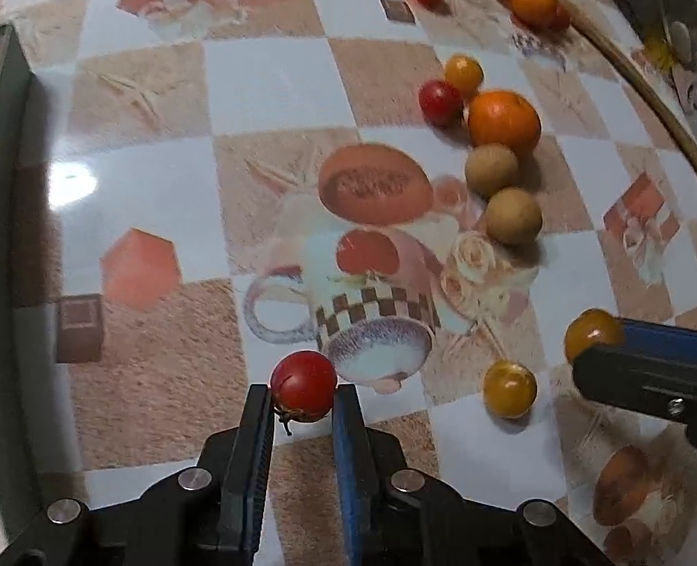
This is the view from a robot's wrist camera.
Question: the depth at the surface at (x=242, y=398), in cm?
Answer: 14.4 cm.

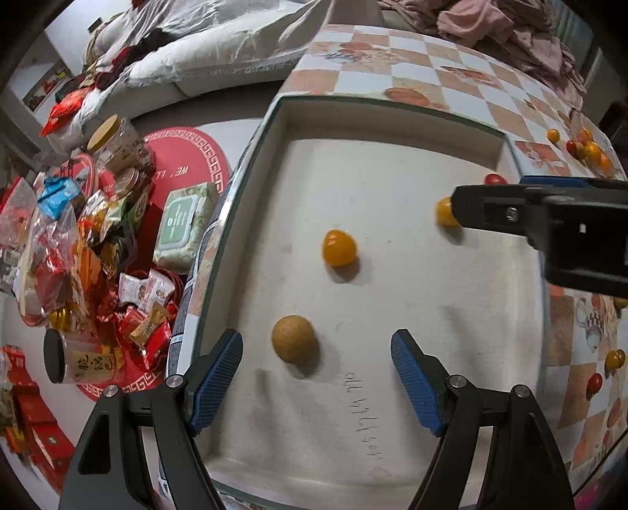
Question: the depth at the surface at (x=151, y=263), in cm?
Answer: 35.1 cm.

